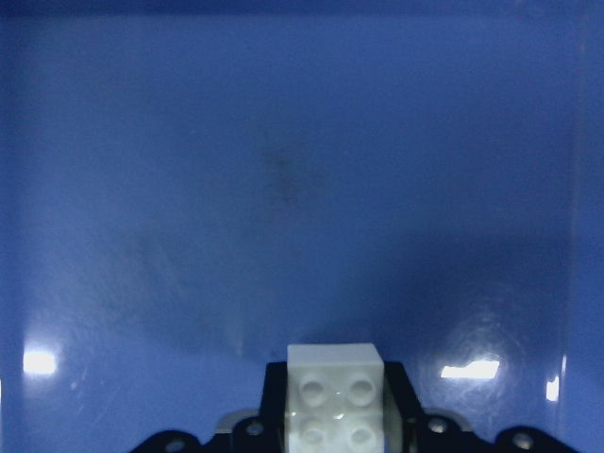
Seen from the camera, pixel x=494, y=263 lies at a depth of 16.2 centimetres.
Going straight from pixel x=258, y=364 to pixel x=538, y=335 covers 10.7 centimetres.
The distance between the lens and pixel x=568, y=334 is 16.4 centimetres.
